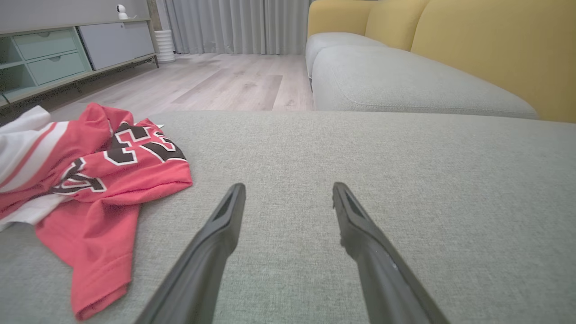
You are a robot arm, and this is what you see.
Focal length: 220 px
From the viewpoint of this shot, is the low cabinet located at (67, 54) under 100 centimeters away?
No.
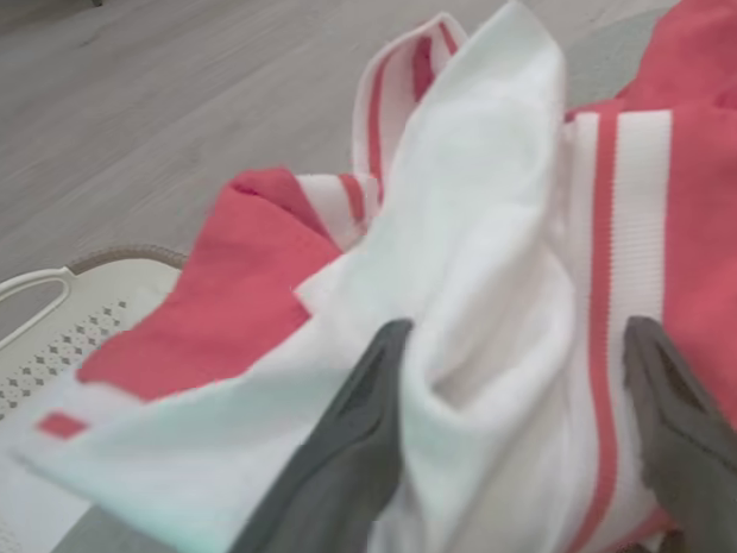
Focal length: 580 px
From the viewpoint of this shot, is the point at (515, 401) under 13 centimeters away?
Yes.
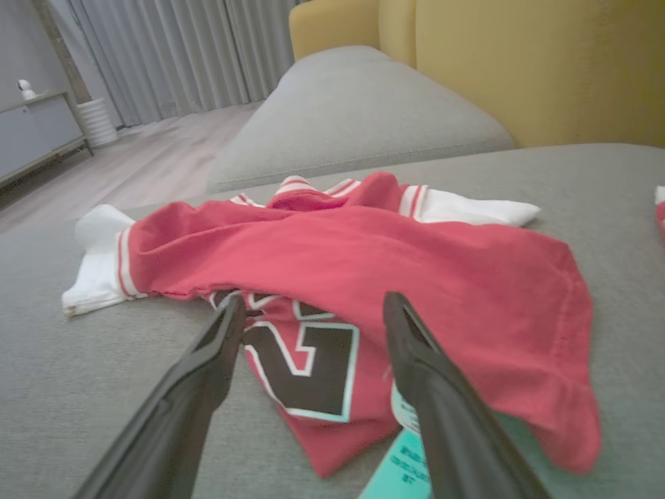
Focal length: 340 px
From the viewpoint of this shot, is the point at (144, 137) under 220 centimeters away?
No.
